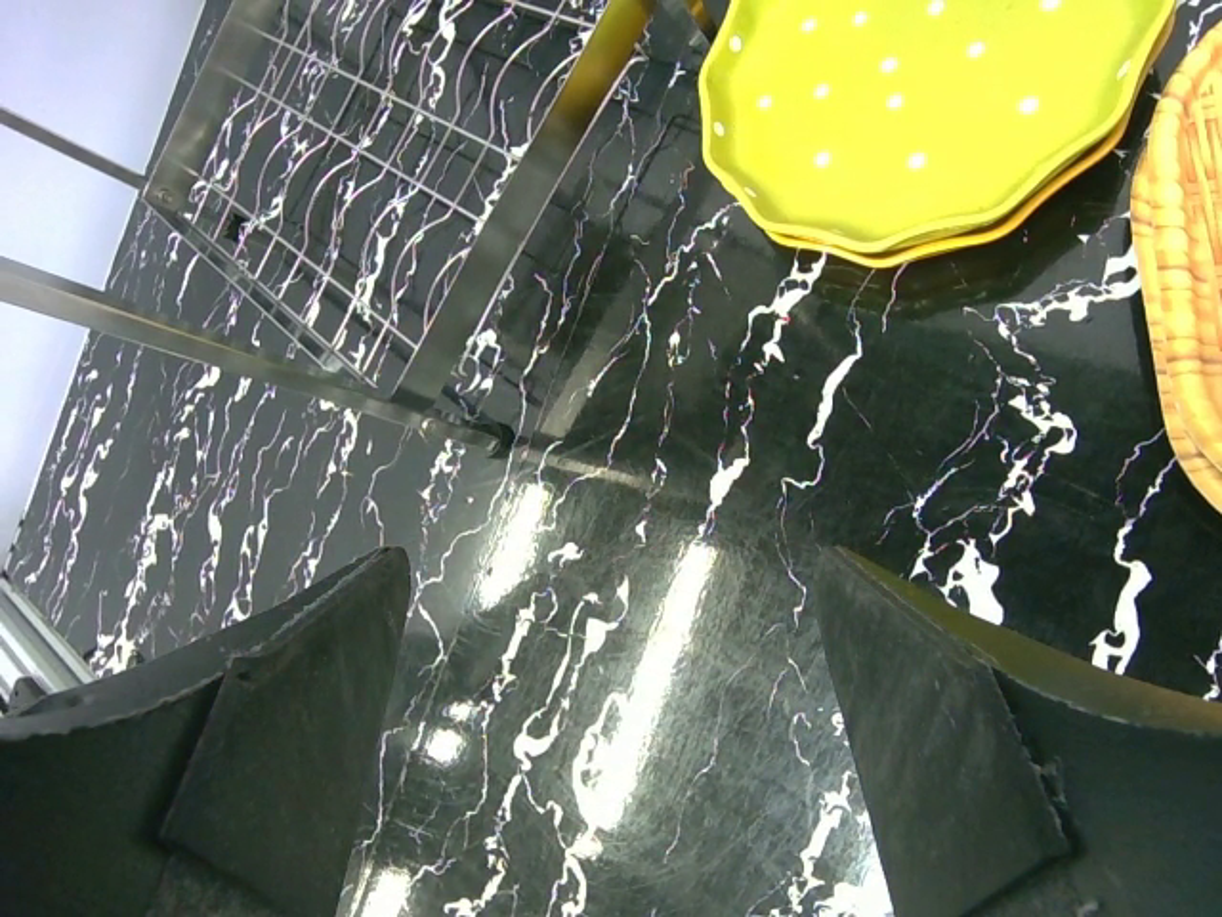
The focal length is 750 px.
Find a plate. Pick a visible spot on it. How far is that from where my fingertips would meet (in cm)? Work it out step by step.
Where the fingertips would meet: at (609, 564), depth: about 14.9 cm
Plate: at (871, 125), depth: about 34.2 cm
Ahead = object depth - fingertip depth = 34.2 - 14.9 = 19.3 cm
Right of the fingertips: about 11.8 cm
Down from the fingertips: about -17.7 cm
Straight-line distance = sqrt(ahead^2 + right^2 + down^2) = sqrt(19.3^2 + 11.8^2 + (-17.7)^2) = 28.7 cm
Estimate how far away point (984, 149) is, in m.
0.31
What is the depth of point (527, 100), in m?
0.49
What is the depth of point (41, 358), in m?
0.78
